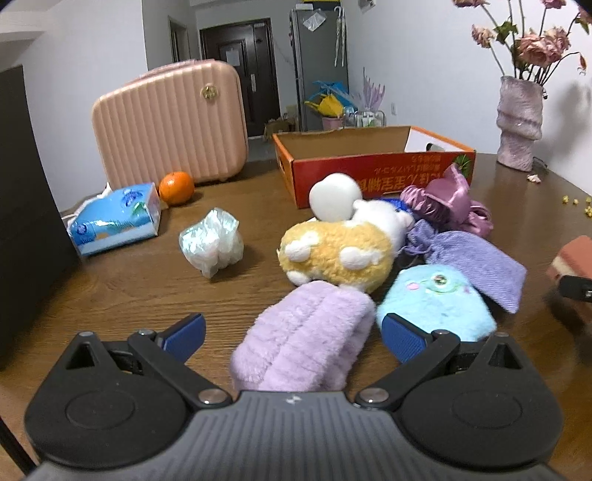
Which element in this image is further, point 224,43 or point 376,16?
point 224,43

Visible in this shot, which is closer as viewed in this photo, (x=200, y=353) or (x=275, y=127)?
(x=200, y=353)

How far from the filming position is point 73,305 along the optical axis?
0.247 metres

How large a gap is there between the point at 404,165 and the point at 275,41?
15.078 ft

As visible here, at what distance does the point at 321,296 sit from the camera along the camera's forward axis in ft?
0.579

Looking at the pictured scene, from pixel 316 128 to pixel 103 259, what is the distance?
2904mm

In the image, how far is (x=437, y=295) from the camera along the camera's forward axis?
0.178 m

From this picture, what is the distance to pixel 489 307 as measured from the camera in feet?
0.661

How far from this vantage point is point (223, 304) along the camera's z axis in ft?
0.795

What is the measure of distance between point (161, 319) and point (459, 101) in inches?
53.10

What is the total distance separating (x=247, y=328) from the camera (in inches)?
8.61

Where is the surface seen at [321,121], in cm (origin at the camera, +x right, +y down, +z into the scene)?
(28.3, -135.7, 274.4)

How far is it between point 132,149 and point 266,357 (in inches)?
19.07

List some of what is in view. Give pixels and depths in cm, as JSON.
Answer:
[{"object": "blue plush", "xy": [433, 300], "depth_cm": 17.5}, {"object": "purple fuzzy roll", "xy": [303, 340], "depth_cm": 14.7}]

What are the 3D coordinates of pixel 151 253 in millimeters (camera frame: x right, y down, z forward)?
(-186, 8, 326)

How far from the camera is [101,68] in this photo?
1.766 m

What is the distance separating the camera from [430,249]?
23.7 centimetres

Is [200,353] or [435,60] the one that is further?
[435,60]
